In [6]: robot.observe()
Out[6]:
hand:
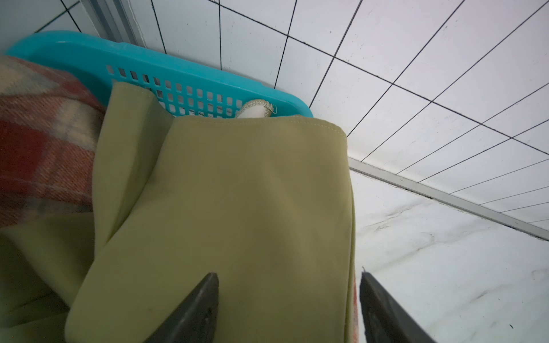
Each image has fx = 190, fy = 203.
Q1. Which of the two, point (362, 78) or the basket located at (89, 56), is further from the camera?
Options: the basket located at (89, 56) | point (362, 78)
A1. point (362, 78)

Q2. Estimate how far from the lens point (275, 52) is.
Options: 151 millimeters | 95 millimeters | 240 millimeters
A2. 240 millimeters

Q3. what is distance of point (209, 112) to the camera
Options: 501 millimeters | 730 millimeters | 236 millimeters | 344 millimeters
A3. 236 millimeters

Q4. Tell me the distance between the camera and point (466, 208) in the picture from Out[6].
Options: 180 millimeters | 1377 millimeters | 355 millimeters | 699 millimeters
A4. 355 millimeters

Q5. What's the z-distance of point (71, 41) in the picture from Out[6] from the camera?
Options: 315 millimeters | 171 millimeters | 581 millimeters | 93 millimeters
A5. 171 millimeters

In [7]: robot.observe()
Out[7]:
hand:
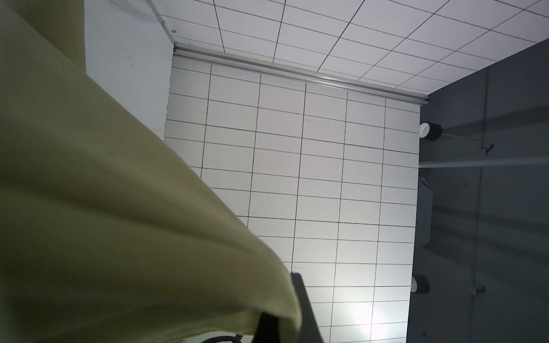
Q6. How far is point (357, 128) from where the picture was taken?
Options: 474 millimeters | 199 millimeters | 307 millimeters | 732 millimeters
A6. 732 millimeters

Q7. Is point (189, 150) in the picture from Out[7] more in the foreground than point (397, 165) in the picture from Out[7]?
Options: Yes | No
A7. Yes

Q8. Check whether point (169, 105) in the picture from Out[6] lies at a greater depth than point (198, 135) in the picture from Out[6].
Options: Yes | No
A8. Yes

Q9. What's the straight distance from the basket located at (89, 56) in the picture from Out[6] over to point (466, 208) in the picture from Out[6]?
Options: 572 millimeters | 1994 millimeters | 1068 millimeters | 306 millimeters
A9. 572 millimeters

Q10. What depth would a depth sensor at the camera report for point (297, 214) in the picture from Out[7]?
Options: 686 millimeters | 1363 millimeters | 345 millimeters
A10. 686 millimeters

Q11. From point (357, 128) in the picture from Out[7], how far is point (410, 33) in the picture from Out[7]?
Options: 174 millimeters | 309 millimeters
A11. 309 millimeters

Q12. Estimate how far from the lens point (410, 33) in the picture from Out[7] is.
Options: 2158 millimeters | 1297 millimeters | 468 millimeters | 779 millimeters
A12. 468 millimeters

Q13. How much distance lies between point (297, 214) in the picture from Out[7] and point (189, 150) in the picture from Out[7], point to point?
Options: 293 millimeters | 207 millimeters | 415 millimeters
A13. 415 millimeters

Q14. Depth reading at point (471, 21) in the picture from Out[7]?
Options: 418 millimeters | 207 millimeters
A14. 418 millimeters

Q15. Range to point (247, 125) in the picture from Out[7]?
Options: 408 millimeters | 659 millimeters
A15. 659 millimeters

